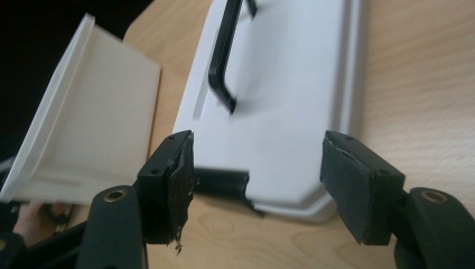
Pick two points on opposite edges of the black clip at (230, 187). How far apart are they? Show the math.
Physical size: about 2.1 cm
Edges: (226, 198), (236, 171)
Apparent size = sqrt((236 - 226)^2 + (198 - 171)^2) = 29 px
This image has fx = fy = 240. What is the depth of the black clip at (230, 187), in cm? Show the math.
Distance from the camera = focal length * physical size / apparent size = 240 * 2.1 / 29 = 17.4 cm
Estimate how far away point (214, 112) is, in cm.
22.5
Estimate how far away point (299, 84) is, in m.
0.160
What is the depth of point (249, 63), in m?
0.205
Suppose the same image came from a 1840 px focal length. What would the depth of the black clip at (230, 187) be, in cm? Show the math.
Distance from the camera = focal length * physical size / apparent size = 1840 * 2.1 / 29 = 133.2 cm
